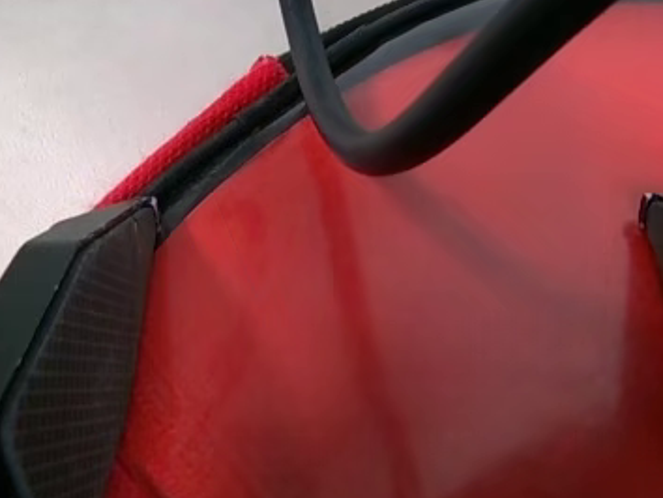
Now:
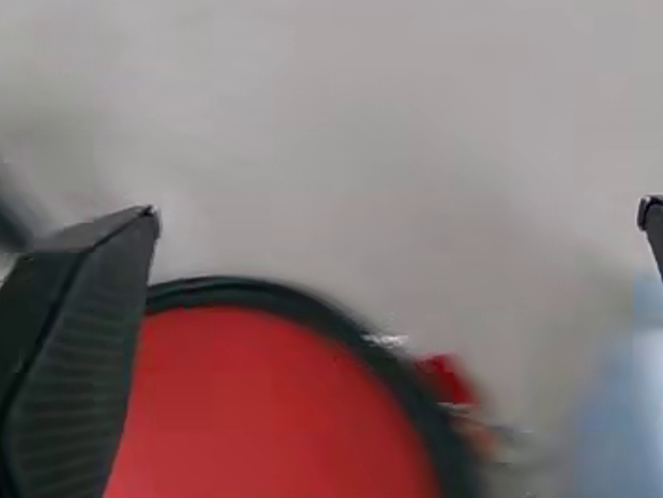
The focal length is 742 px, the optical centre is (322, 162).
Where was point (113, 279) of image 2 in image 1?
on the gripper
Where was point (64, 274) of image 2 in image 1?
on the gripper
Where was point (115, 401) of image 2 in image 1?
on the gripper
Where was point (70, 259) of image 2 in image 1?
on the gripper
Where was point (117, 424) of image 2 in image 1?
on the gripper
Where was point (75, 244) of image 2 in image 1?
on the gripper
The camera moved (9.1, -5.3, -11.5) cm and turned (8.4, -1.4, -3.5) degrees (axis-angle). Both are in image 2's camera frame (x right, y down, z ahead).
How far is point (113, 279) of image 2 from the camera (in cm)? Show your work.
Match in image 1: it moves with the camera, so can't triangulate
Depth by eye ≈ 8.5 cm
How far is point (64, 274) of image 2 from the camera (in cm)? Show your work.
Match in image 1: it moves with the camera, so can't triangulate
Depth by eye ≈ 7.4 cm
